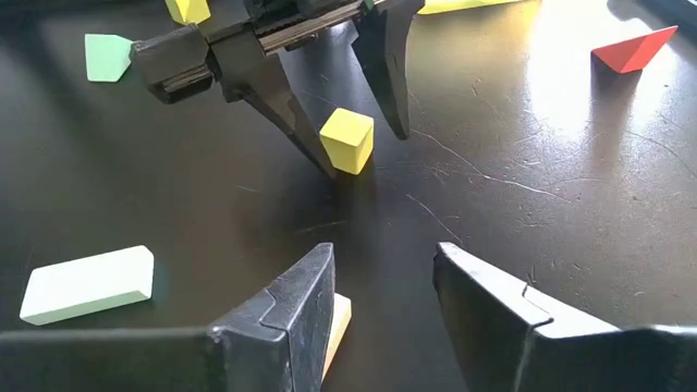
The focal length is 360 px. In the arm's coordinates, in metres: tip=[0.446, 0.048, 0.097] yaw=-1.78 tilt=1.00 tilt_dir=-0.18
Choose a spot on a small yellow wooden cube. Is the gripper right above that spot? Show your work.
Small yellow wooden cube: pixel (347, 141)
Spot straight below the gripper: (380, 344)
Gap right in the image ≈ -0.018 m
Gap up in the image ≈ 0.121 m
Image right, in the arm's axes = (cos(yaw), sin(yaw)) = (cos(-1.78), sin(-1.78)) = (-0.208, -0.978)
Image up, in the arm's axes = (-sin(yaw), cos(yaw)) = (0.978, -0.208)
Move = gap right × image right + gap up × image up = -0.018 × (-0.208, -0.978) + 0.121 × (0.978, -0.208) = (0.122, -0.008) m
New position = tip + move = (0.446, 0.048) + (0.122, -0.008) = (0.568, 0.040) m
Length of the move = √(0.122² + (-0.008)²) = 0.122 m
Lined up (within 0.02 m)? 0.122 ≥ 0.02, so no
